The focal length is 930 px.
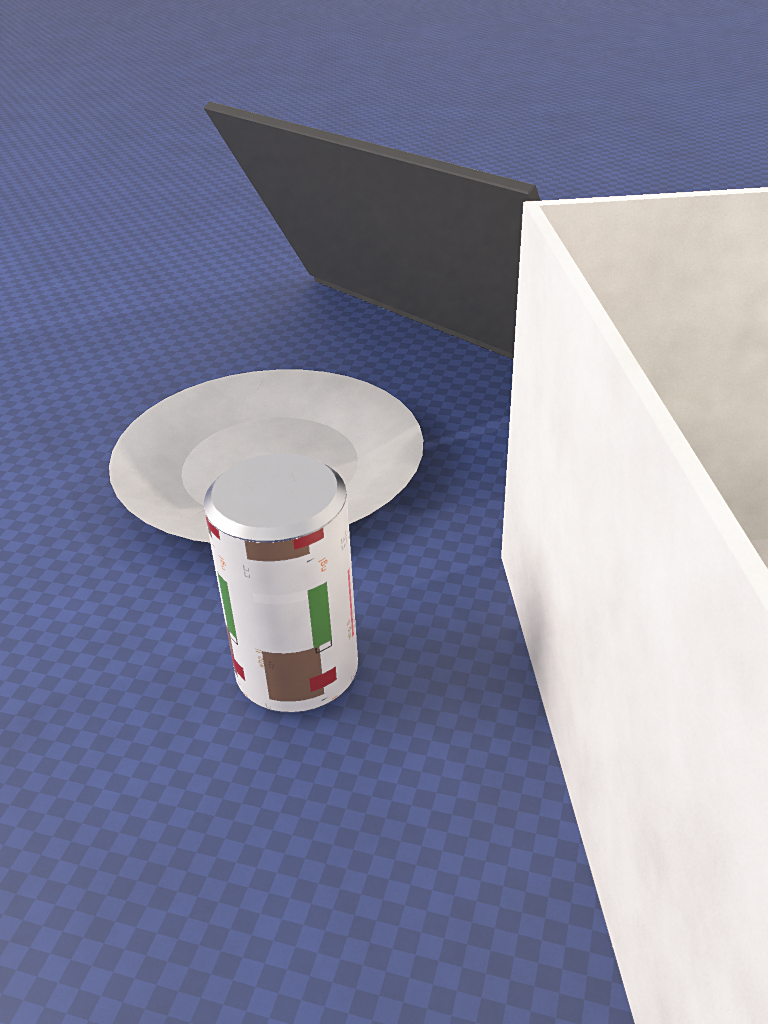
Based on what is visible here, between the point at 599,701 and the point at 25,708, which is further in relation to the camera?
the point at 25,708

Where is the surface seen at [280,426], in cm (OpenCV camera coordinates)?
(-7.7, -6.4, 69.0)

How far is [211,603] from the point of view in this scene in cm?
54.6

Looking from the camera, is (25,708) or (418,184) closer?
(25,708)

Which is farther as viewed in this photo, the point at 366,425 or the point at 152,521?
the point at 366,425

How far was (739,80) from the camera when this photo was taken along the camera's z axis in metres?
1.47

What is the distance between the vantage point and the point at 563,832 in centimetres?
41.9

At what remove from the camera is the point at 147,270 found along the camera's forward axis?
37.01 inches

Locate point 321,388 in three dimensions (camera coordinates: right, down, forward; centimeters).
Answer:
(-4.8, -9.5, 71.2)

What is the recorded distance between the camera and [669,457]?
27.2 centimetres

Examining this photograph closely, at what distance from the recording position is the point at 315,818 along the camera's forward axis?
0.43 m

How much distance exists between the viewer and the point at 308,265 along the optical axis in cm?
88.4

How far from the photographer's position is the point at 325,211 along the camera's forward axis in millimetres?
761

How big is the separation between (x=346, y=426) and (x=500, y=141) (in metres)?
0.74

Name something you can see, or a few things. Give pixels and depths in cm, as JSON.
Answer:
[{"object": "can", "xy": [285, 579], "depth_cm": 41.8}]

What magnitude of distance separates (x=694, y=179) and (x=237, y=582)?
0.92 meters

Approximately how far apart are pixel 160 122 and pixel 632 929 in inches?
52.63

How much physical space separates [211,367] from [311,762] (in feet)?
1.37
